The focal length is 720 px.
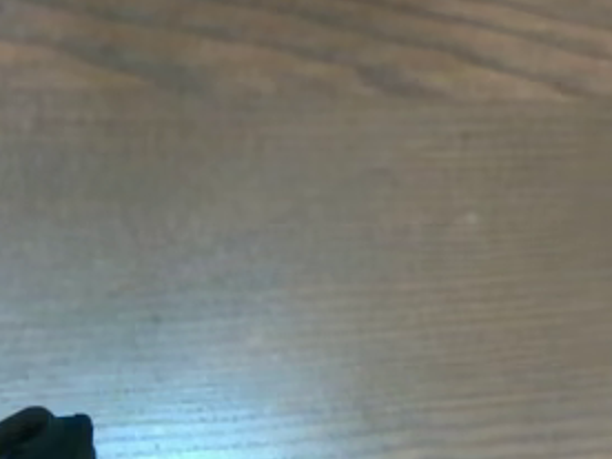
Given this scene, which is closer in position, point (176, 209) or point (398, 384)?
point (176, 209)

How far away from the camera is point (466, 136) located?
30.5 cm

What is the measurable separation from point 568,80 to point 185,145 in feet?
0.56

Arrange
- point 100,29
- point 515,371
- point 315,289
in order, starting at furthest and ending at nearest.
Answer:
point 515,371
point 315,289
point 100,29

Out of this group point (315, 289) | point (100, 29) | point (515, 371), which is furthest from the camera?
point (515, 371)

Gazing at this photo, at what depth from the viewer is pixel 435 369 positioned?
1.001 feet

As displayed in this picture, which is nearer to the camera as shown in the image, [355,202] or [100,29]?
[100,29]

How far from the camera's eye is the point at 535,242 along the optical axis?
0.31m

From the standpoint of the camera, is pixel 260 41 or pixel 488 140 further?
pixel 488 140

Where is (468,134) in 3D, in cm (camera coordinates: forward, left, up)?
(30.5, -7.1, 4.1)

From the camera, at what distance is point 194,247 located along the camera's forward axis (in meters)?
0.28

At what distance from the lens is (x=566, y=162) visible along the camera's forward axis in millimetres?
316

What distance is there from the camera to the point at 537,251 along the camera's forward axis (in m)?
0.31

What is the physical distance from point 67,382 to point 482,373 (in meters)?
0.16

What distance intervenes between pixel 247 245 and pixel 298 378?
0.186ft

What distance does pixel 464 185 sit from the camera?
1.003 ft

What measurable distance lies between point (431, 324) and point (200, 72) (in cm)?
13.8

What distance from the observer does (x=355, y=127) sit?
295 millimetres

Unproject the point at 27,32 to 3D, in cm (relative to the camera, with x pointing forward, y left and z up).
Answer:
(26.8, 9.6, 7.0)

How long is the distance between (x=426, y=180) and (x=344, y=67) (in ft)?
0.19

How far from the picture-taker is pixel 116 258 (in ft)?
0.91

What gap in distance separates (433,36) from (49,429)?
0.24m

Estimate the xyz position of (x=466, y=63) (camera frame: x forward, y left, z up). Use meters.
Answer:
(0.304, -0.070, 0.072)
